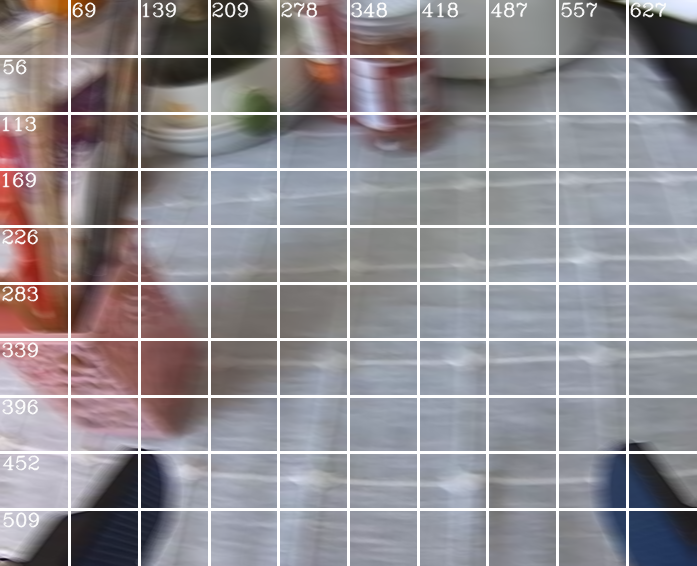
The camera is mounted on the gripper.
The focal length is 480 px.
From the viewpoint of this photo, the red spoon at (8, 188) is 26 centimeters away.
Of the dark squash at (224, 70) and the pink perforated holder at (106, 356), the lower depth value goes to the pink perforated holder.
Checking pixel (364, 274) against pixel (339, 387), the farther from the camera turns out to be pixel (364, 274).
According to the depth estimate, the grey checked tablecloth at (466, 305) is 33 centimeters from the camera.
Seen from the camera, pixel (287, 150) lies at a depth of 45 centimeters.
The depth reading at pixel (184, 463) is 30 centimeters.
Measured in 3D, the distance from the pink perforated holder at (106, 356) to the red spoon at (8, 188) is 10 centimeters.
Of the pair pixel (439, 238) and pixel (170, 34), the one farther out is pixel (170, 34).
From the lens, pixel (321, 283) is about 36 centimeters away.
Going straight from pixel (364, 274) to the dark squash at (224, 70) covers 21 centimeters.
